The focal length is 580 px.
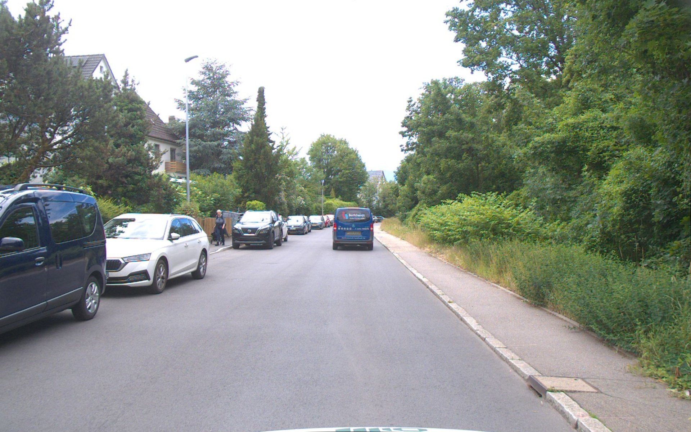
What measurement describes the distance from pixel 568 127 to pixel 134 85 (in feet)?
60.0

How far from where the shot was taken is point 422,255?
72.6 feet

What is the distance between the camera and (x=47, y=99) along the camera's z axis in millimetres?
13898

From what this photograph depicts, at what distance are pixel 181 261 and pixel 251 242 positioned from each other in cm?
1391

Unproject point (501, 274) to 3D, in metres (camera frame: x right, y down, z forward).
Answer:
(3.35, 1.31, 12.92)

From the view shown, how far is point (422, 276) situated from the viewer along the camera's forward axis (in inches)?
576

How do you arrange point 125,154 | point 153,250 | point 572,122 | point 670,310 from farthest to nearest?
point 125,154 → point 572,122 → point 153,250 → point 670,310

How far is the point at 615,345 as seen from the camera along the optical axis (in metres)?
6.81

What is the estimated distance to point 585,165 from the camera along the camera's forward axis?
55.5 feet

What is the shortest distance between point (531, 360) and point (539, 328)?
171 cm

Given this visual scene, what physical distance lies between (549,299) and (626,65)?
5.21 metres

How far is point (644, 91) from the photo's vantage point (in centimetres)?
883

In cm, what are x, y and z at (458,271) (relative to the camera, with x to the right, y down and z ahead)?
(291, 152, 1573)

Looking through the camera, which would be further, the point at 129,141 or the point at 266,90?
the point at 266,90

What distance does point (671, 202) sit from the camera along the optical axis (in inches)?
431

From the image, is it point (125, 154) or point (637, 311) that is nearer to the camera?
point (637, 311)

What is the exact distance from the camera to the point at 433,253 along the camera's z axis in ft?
73.4

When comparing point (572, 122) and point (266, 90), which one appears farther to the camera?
point (266, 90)

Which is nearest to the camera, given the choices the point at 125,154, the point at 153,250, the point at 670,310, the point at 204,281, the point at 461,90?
the point at 670,310

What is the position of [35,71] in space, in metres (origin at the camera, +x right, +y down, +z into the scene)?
(-6.00, -2.56, 11.06)

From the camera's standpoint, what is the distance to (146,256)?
10.8 m

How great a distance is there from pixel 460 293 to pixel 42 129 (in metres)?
10.5

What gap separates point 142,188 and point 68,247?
750 inches
